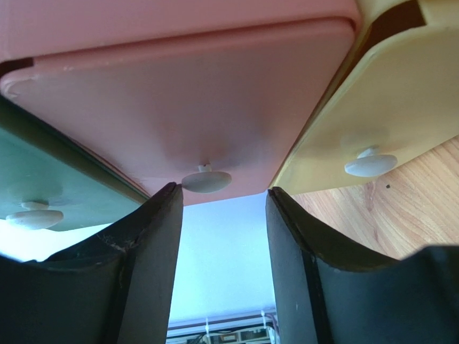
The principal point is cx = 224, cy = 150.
Estimate where the white knob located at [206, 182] is relative to the camera in 3D, returning x, y, z in cm with axes x right, y forward, z up.
-0.7, 13.8, -1.2
